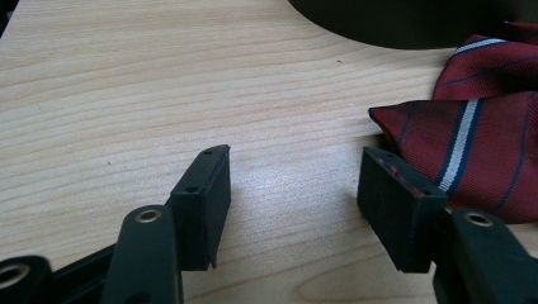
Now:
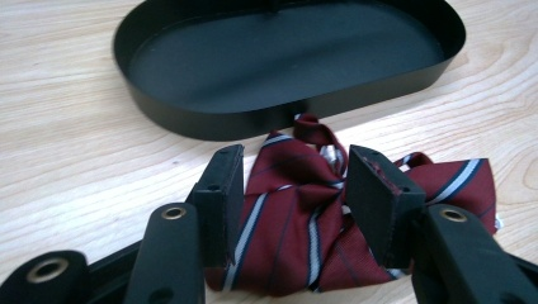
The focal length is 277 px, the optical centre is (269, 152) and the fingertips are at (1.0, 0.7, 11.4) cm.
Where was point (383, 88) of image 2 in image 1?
out of view
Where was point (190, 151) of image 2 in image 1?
[356, 53]
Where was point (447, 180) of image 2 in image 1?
out of view
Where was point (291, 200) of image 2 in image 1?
[522, 104]
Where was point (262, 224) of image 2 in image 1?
[482, 133]
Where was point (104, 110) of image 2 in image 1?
[255, 3]
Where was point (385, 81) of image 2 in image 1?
out of view
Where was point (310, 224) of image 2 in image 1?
out of view
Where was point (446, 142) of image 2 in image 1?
out of view
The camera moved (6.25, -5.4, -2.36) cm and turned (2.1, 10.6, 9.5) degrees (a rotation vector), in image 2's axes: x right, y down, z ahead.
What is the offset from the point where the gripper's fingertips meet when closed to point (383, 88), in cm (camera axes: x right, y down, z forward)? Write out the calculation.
Same point in image 1: out of view, so can't triangulate
Depth: about 20.5 cm
Right of the camera = (x - centre x) * depth / focal length = (383 - 269) * 20.5 / 277 = 8.4 cm
Down from the camera = (y - centre y) * depth / focal length = (88 - 152) * 20.5 / 277 = -4.7 cm
From the fingertips = (right, down, depth) - fingertips = (8.4, -4.7, 20.5) - (1.0, 0.7, 11.4) = (7.4, -5.4, 9.1) cm
If I closed now, would that point be between the fingertips? no
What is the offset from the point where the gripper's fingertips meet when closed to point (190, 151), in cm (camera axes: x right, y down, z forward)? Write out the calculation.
Same point in image 1: (356, 53)
Lens distortion: small
With the camera's turn undone = (356, 53) rotated by (-2.1, -10.6, -9.5) degrees = (286, 59)
Shift in x = 286 - 190 = 96 px
Pixels from centre = 286 - 269 = 17 px
Depth = (focal length * move right - pixels from centre * move ahead) / shift = (277 * 6.25 - 17 * (-2.36)) / 96 = (1731.25 - (-40.12)) / 96 = 1771.37 / 96 = 18.5 cm
Right of the camera = (x - centre x) * depth / focal length = (190 - 269) * 18.5 / 277 = -5.3 cm
Down from the camera = (y - centre y) * depth / focal length = (151 - 152) * 18.5 / 277 = -0.1 cm
From the fingertips = (right, down, depth) - fingertips = (-5.3, -0.1, 18.5) - (1.0, 0.7, 11.4) = (-6.3, -0.8, 7.1) cm
If I closed now, would that point be between the fingertips? no
